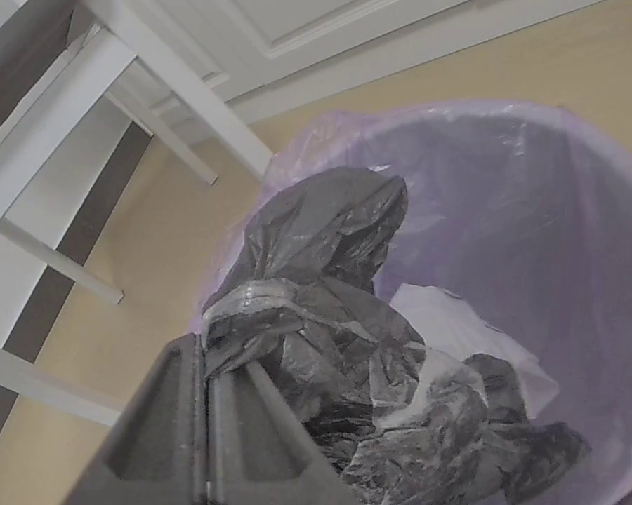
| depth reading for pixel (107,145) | 36.8 inches. |
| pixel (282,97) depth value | 27.0 inches. |
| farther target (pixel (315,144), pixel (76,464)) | Pixel (76,464). |
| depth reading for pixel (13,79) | 7.1 inches. |
